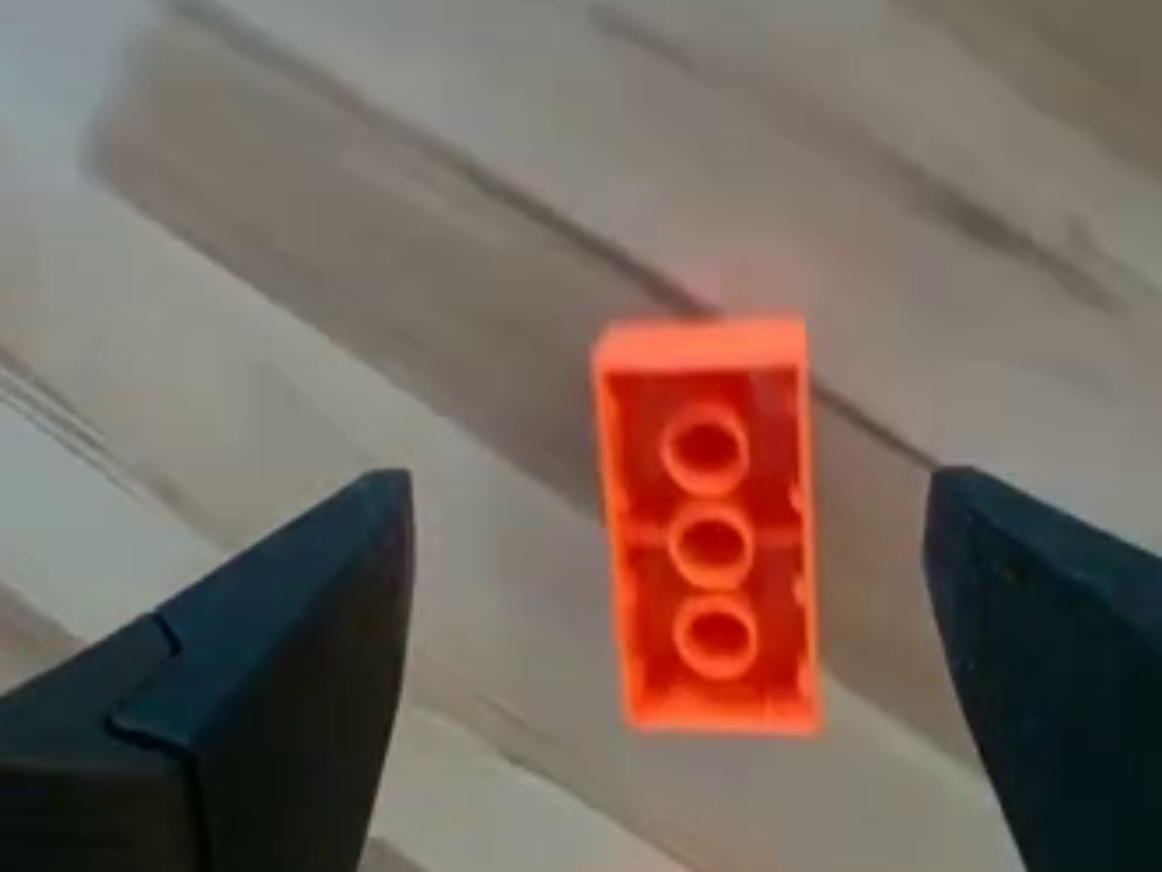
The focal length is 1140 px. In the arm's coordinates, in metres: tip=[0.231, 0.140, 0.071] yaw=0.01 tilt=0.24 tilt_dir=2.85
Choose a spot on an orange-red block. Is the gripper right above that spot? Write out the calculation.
Orange-red block: pixel (708, 523)
Where the gripper would land: (736, 363)
Offset right in the image ≈ -0.002 m
Offset up in the image ≈ -0.024 m
Image right, in the arm's axes = (cos(yaw), sin(yaw)) = (cos(0.01), sin(0.01)) = (1.000, 0.010)
Image up, in the arm's axes = (-sin(yaw), cos(yaw)) = (-0.010, 1.000)
Move = offset right · image right + offset up · image up = -0.002 · (1.000, 0.010) + (-0.024) · (-0.010, 1.000) = (-0.002, -0.024) m
Target = tip + move = (0.231, 0.140) + (-0.002, -0.024) = (0.229, 0.116) m
Length of the move = √((-0.002)² + (-0.024)²) = 0.024 m
Lined up (within 0.02 m)? 0.024 ≥ 0.02, so no
